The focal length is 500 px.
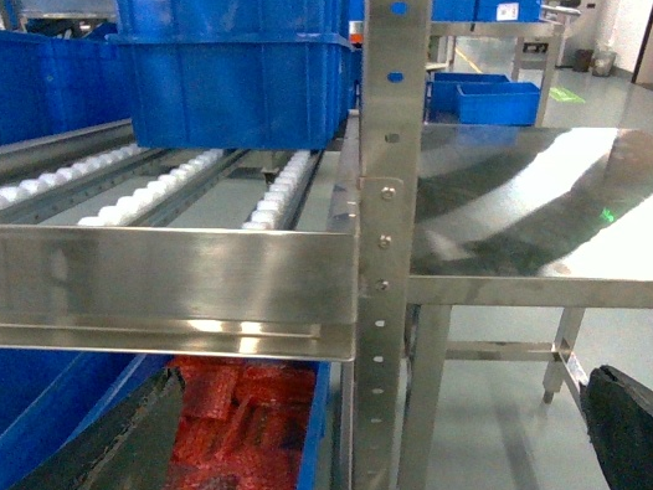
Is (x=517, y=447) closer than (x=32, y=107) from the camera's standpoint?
No

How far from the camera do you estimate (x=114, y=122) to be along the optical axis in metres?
0.97

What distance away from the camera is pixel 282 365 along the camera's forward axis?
3.069 ft

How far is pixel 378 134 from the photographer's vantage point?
0.41m

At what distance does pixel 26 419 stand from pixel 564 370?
1.16 metres

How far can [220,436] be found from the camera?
798 mm

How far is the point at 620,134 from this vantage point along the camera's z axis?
102.9 centimetres

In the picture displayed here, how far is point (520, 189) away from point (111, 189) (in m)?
0.62

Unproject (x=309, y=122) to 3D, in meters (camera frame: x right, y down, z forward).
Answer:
(-0.026, -0.190, 0.783)

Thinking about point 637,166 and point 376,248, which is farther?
point 637,166

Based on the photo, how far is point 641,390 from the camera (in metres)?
0.09

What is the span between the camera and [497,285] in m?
0.53

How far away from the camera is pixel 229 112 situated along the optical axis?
2.597 ft

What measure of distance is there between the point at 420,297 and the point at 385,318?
0.05 m

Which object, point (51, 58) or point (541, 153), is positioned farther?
point (541, 153)

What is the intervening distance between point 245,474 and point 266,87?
58.6cm

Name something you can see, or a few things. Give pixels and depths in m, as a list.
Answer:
- steel table [550,209]: 0.712 m

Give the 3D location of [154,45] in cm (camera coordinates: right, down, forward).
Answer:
(-25.9, -30.1, 76.5)
